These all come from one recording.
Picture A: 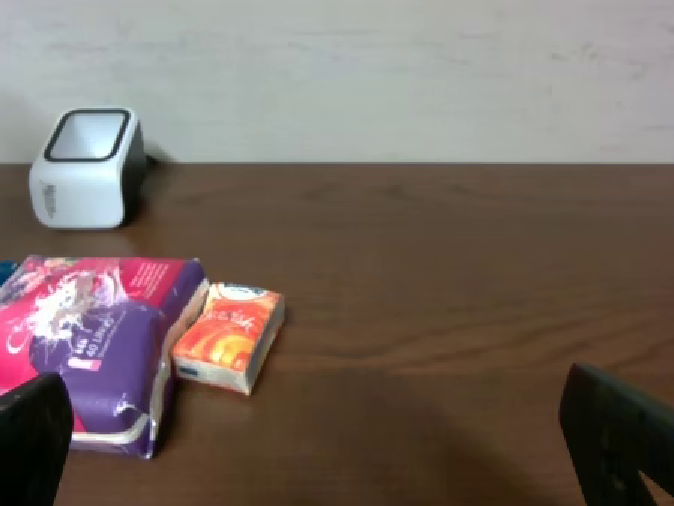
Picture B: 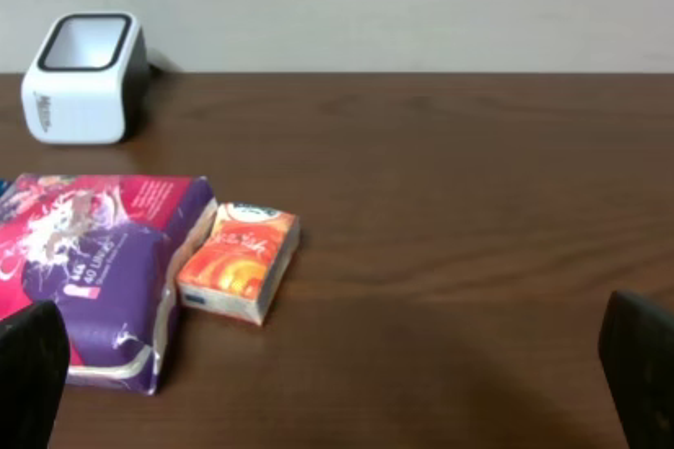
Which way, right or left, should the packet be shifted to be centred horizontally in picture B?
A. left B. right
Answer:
B.
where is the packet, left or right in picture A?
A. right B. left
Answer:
B.
